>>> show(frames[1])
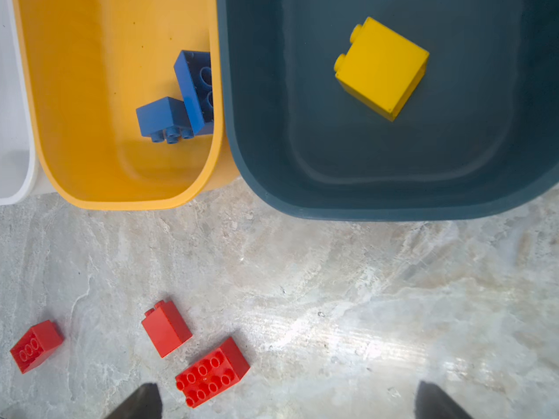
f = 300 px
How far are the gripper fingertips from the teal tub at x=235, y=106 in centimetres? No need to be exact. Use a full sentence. Distance from the claw tips to the teal tub at x=235, y=106 is estimated at 13cm.
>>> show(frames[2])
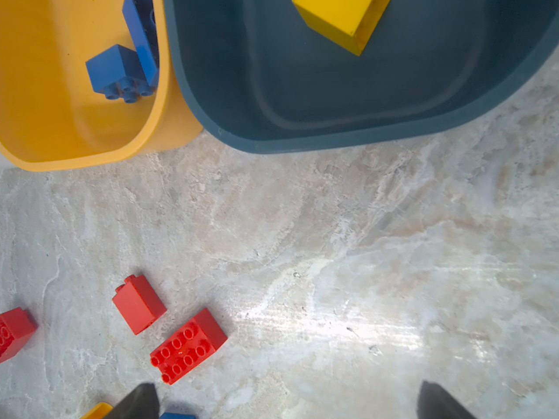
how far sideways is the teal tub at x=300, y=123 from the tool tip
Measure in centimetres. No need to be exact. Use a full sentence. The side-to-side move that centers the gripper on the teal tub at x=300, y=123 is 1cm right.
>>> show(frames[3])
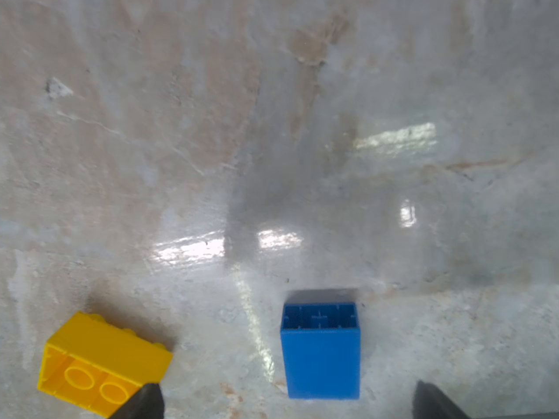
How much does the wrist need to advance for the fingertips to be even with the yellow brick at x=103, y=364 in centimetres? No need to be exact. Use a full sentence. The remaining forward travel before the fingers are even with the yellow brick at x=103, y=364 is 3cm.
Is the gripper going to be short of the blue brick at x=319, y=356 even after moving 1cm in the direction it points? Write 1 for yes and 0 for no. 1
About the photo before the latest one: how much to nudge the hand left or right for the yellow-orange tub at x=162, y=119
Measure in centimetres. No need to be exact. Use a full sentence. The lateral shift required before the jaws line up with the yellow-orange tub at x=162, y=119 is 7cm left.
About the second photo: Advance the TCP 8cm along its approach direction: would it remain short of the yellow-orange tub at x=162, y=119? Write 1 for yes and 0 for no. 1
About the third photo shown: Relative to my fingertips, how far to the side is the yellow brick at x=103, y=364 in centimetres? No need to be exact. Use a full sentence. The lateral offset of the yellow brick at x=103, y=364 from the gripper fingertips is 8cm left.
